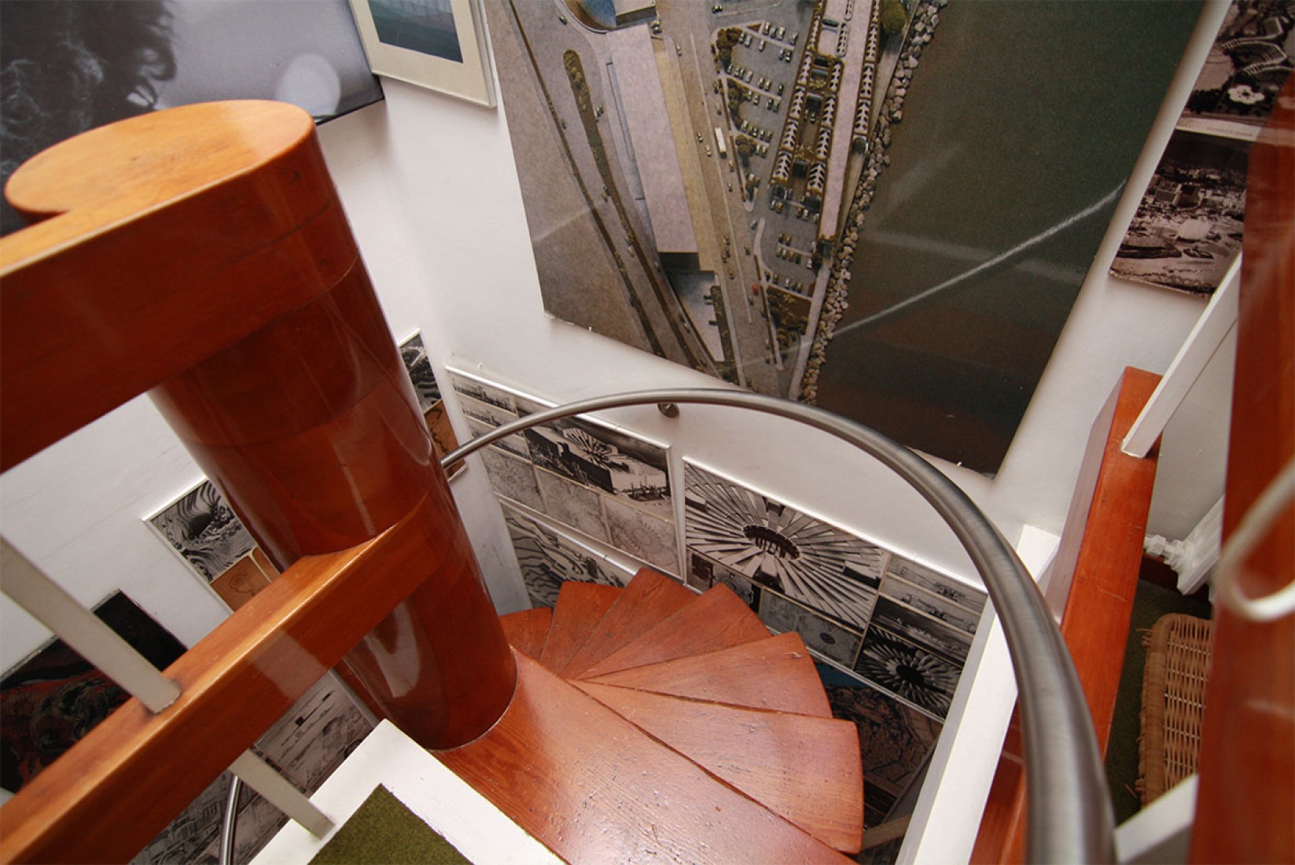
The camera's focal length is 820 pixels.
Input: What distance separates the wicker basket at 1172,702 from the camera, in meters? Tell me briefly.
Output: The depth is 1.10 m.
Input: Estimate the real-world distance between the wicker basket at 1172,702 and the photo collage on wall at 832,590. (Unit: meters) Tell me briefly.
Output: About 0.77 m apart.
